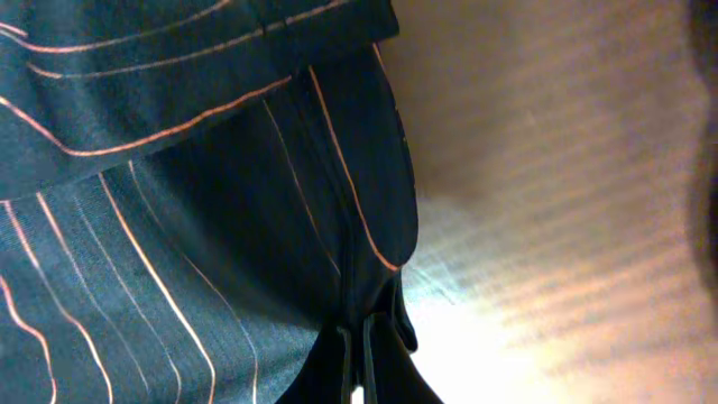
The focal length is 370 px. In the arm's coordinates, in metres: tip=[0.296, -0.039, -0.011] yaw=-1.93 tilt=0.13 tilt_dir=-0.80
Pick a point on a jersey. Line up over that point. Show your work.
Jersey: at (169, 226)
Where the gripper would land: (353, 320)
Offset right in the picture ≈ -0.044 m
Offset up in the picture ≈ 0.029 m
Picture right, in the arm's axes = (cos(yaw), sin(yaw)) = (cos(-1.93), sin(-1.93)) = (-0.352, -0.936)
Picture up, in the arm's axes = (-sin(yaw), cos(yaw)) = (0.936, -0.352)
Move = offset right × picture right + offset up × picture up = -0.044 × (-0.352, -0.936) + 0.029 × (0.936, -0.352) = (0.043, 0.031) m
New position = tip + move = (0.296, -0.039) + (0.043, 0.031) = (0.339, -0.008) m
Distance to move = √(0.043² + 0.031²) = 0.053 m
Lined up already (within 0.02 m)? 0.053 ≥ 0.02, so no
